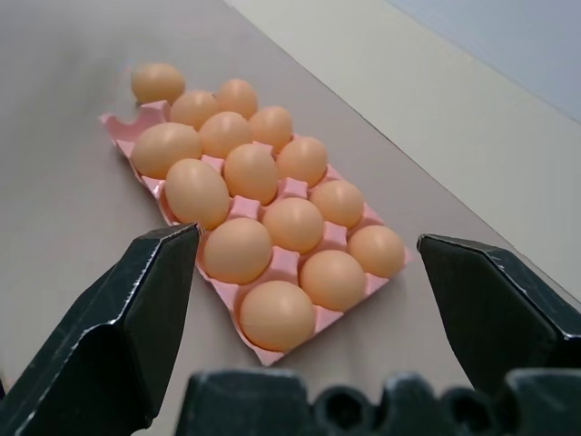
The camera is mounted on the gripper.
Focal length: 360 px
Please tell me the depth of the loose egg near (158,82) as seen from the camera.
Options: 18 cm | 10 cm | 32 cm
32 cm
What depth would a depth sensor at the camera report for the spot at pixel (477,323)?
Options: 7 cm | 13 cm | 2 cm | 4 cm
7 cm
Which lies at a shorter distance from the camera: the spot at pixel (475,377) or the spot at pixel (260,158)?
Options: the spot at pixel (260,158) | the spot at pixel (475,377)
the spot at pixel (475,377)
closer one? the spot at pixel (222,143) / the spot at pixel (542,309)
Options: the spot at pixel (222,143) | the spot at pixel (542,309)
the spot at pixel (542,309)
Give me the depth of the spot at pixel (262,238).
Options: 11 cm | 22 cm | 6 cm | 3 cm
22 cm
